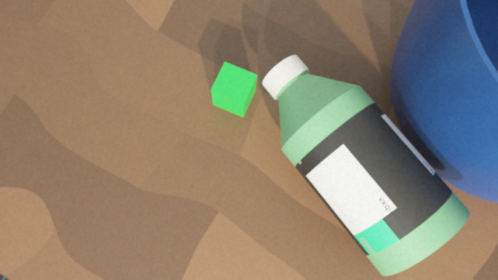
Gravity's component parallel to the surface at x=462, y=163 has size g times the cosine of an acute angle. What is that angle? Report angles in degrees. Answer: roughly 6°
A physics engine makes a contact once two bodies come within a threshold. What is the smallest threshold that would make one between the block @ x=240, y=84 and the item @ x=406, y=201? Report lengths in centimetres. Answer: roughly 0.6 cm
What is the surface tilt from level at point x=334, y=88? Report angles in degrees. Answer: roughly 41°
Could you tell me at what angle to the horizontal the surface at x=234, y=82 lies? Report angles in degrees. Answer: roughly 0°
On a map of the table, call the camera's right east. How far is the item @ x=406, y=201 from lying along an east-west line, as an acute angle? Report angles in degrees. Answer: roughly 53°
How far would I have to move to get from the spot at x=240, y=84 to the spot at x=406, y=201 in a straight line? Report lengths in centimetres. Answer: roughly 12.9 cm
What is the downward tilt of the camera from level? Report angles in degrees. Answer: roughly 75°
